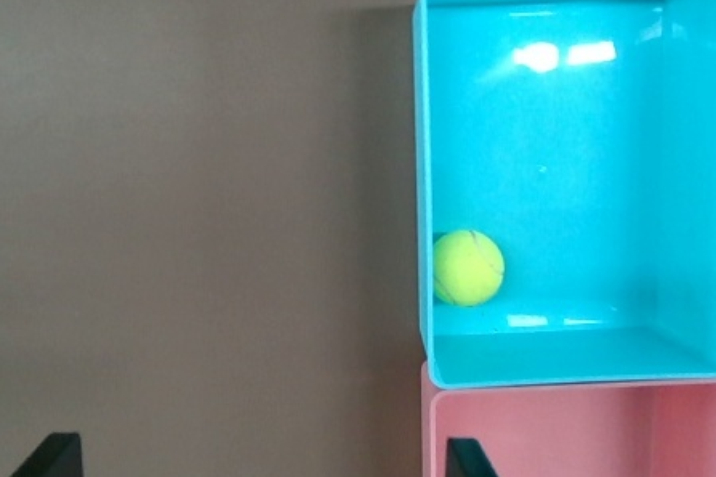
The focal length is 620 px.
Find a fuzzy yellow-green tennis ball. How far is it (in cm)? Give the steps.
Position in the image: (468, 256)
Opposite edges: (469, 231), (469, 306)
Span in the image = 306 - 231 = 75 px
True span: about 6.2 cm
Depth = focal length * true span / span in the image = 620 * 6.2 / 75 = 51.3 cm
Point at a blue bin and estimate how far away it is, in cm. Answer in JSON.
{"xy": [585, 79], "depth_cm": 53.8}
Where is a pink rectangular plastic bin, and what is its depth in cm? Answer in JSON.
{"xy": [631, 460], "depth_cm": 57.2}
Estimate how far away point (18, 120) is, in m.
0.55
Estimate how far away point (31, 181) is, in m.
0.56
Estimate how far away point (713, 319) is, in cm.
48.6
